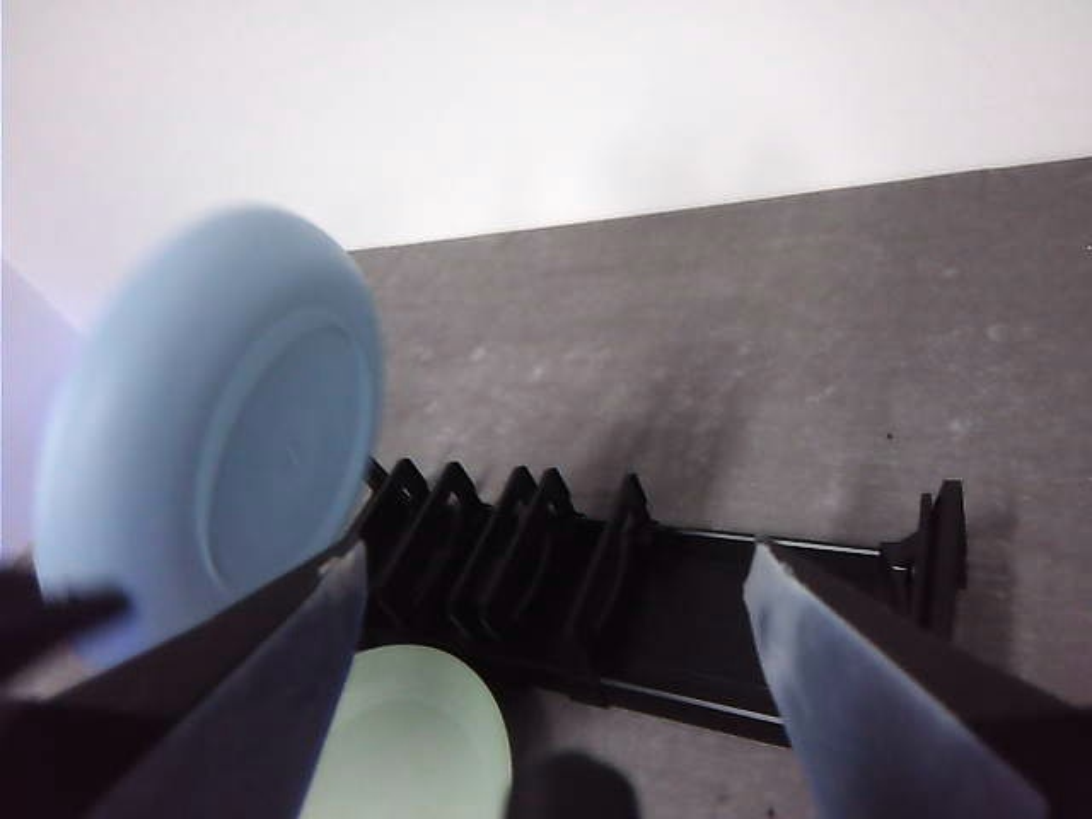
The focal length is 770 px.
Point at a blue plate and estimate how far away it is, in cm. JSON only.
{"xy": [210, 434], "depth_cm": 28.9}
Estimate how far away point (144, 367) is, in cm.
26.3
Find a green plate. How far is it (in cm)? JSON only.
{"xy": [415, 746], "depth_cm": 46.4}
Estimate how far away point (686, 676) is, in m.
0.42
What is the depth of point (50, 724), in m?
0.06
